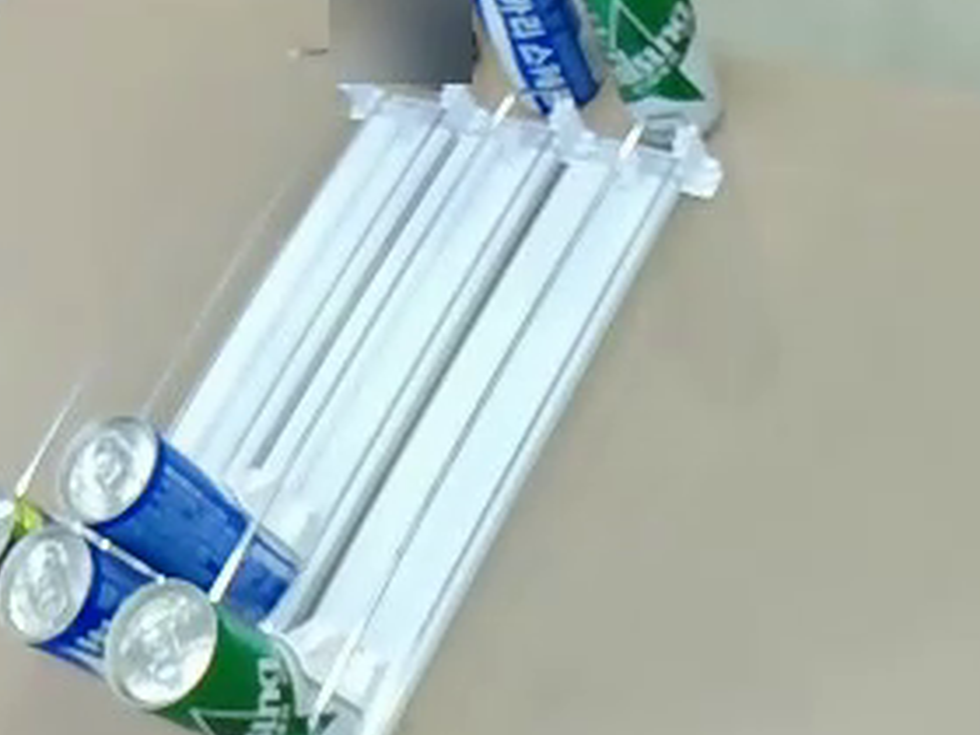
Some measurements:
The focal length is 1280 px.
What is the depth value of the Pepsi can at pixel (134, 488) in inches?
19.8 in.
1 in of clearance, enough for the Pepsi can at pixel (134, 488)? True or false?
False.
